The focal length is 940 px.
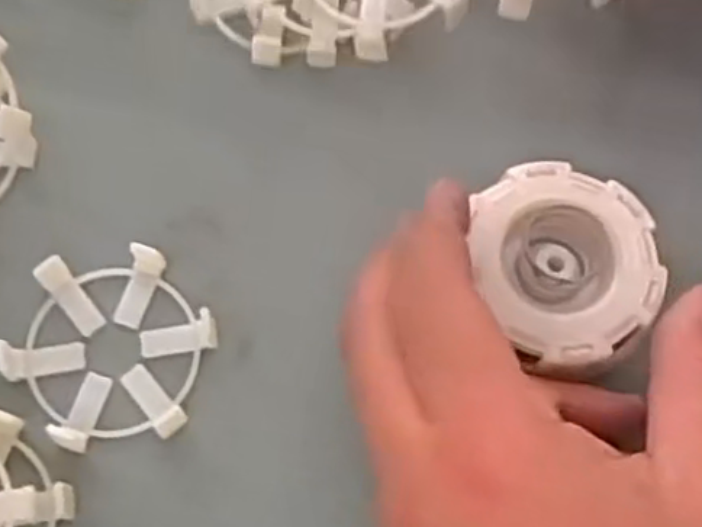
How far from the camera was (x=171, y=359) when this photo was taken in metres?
0.277

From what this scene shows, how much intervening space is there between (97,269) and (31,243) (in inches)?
0.95

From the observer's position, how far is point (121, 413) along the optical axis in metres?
0.270

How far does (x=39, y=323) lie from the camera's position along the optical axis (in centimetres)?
27.8

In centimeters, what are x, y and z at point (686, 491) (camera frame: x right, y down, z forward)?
(7.4, 5.0, 21.4)

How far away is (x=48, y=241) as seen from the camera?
28.9cm

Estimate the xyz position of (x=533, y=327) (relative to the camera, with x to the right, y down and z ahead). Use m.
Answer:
(0.051, 0.018, 0.268)

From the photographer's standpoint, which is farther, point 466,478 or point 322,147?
point 322,147

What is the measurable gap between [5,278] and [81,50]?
83 mm

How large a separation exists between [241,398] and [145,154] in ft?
0.288

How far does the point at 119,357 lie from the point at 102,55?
4.17 inches

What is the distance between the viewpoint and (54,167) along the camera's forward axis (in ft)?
0.981

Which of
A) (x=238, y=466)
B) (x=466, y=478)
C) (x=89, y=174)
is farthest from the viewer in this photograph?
(x=89, y=174)

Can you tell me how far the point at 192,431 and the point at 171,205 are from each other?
7.3 cm

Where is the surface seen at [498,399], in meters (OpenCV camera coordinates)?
(0.033, 0.030, 0.214)

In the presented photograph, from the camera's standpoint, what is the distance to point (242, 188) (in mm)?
305

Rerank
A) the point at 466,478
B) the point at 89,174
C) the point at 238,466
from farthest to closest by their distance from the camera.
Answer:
the point at 89,174 > the point at 238,466 > the point at 466,478

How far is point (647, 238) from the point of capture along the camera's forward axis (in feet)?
0.909

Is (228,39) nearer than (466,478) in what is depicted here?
No

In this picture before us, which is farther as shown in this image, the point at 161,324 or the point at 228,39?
the point at 228,39

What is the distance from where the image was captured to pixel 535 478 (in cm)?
20.2

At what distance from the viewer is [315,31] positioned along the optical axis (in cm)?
30.1
